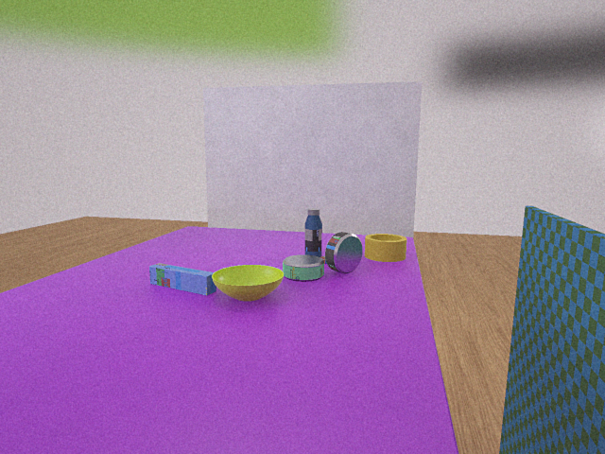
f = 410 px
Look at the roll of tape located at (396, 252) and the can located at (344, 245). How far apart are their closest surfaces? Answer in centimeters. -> About 8.1 centimetres
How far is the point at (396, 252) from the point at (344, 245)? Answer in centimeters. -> About 17.7 centimetres
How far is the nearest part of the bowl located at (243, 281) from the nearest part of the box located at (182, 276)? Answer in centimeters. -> About 0.5 centimetres
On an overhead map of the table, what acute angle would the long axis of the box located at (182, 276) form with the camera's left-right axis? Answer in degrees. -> About 27°
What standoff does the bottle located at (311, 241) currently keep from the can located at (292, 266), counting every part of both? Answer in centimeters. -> About 10.6 centimetres
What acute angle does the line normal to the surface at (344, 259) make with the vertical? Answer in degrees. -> About 90°
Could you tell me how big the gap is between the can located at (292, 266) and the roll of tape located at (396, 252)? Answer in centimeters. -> About 16.6 centimetres
